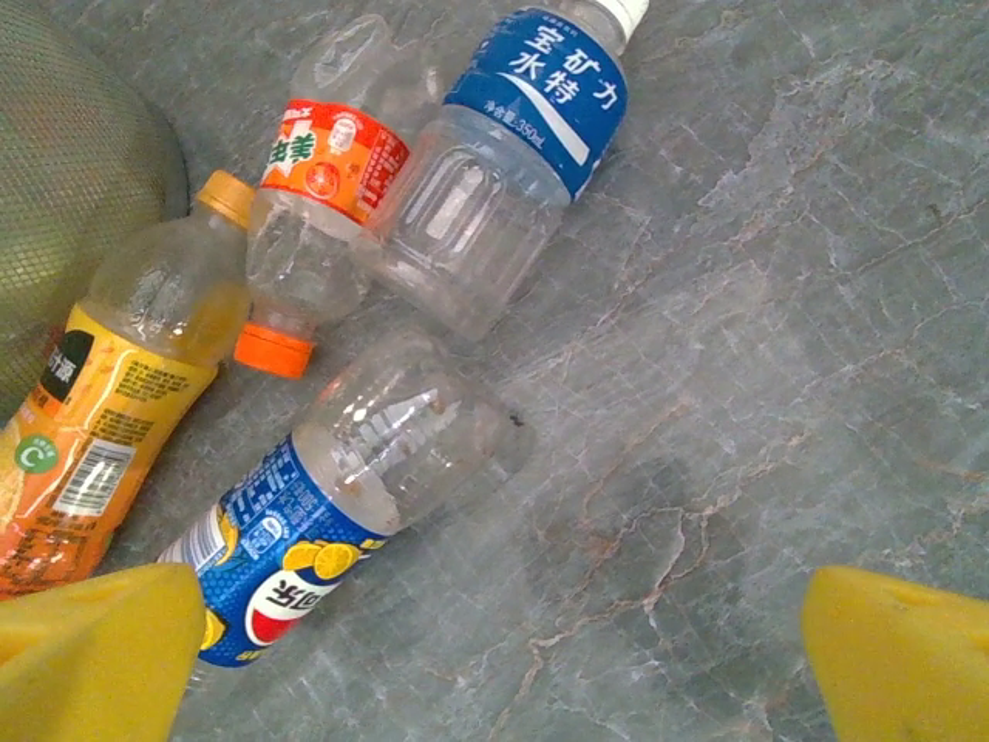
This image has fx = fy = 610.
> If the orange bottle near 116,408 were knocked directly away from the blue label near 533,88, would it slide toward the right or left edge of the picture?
left
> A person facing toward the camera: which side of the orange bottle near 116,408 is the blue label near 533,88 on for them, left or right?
left
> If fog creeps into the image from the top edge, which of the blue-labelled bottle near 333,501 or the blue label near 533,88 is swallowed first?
the blue label
